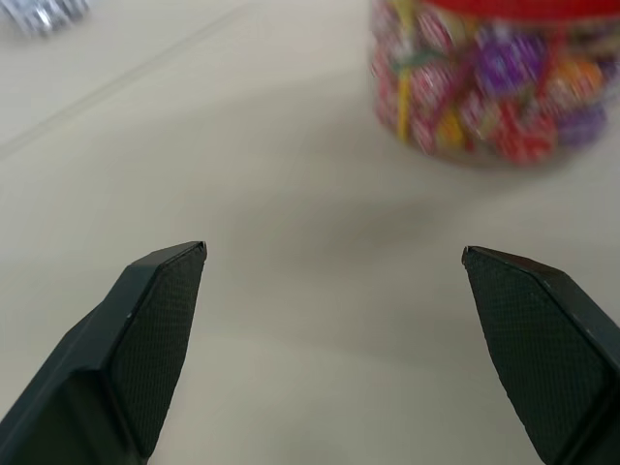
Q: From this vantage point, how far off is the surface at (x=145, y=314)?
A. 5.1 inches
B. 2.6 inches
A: B
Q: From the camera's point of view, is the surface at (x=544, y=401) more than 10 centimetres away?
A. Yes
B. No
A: B
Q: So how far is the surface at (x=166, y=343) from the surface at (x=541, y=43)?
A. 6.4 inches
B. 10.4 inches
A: A
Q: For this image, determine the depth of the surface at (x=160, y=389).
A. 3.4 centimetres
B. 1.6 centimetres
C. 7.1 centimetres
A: C
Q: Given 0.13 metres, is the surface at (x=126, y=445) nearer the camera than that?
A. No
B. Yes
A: B
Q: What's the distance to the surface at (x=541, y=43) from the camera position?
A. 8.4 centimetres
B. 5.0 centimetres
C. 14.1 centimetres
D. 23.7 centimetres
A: C
